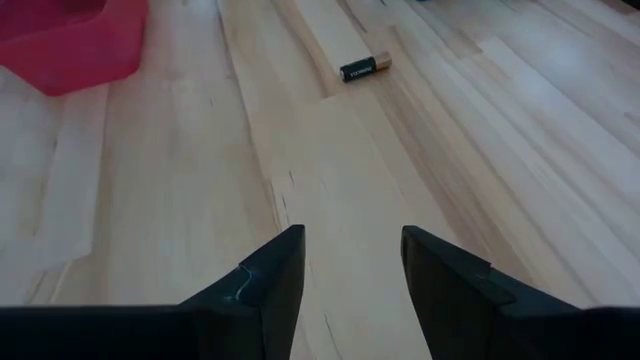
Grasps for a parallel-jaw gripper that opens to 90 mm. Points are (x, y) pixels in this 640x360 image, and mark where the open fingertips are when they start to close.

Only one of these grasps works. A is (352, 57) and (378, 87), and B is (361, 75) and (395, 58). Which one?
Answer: A

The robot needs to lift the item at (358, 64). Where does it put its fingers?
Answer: [[323, 86], [408, 58]]

